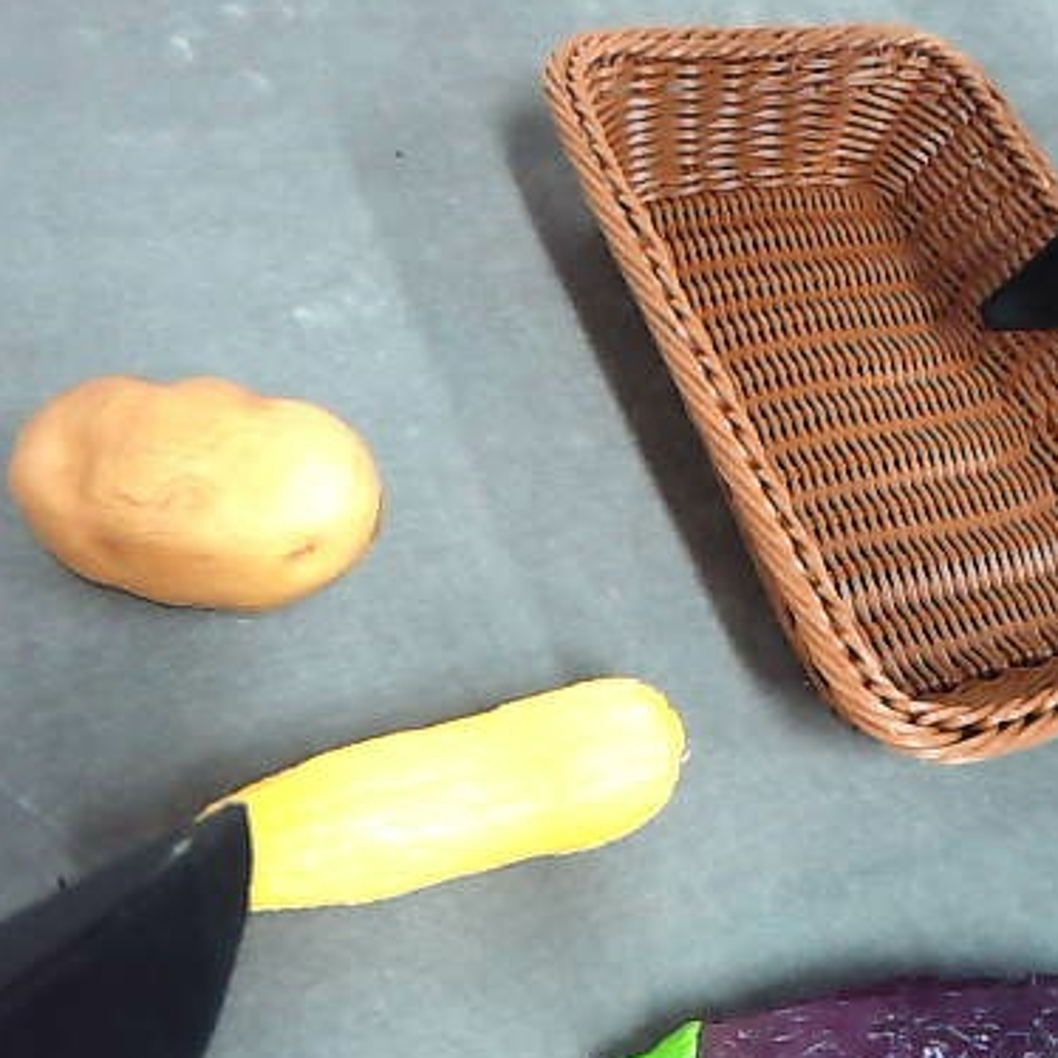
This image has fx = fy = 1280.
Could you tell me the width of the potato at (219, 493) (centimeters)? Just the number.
6.2
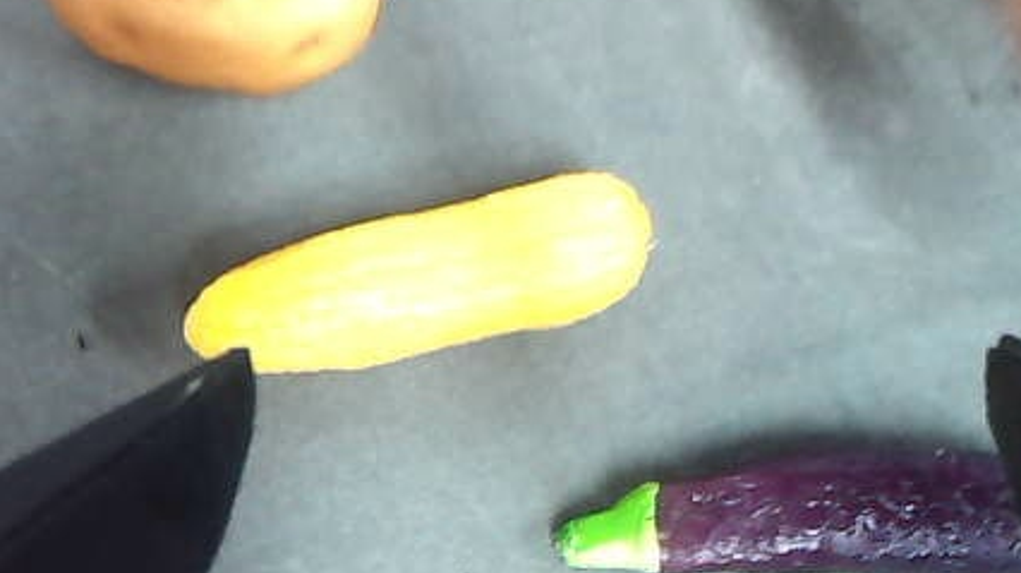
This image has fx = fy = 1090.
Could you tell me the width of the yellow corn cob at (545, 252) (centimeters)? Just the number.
3.7
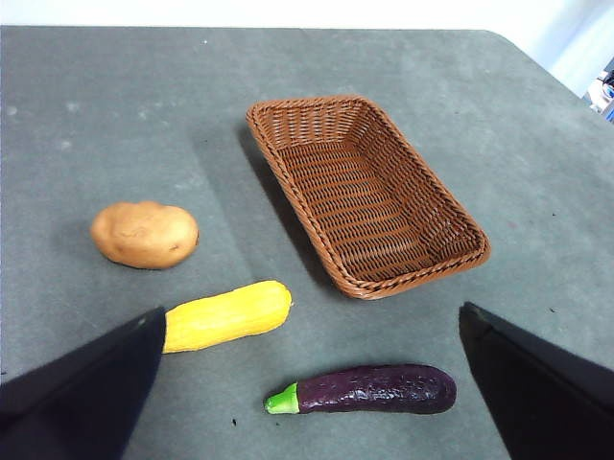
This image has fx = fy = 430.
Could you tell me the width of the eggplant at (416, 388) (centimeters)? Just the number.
3.5
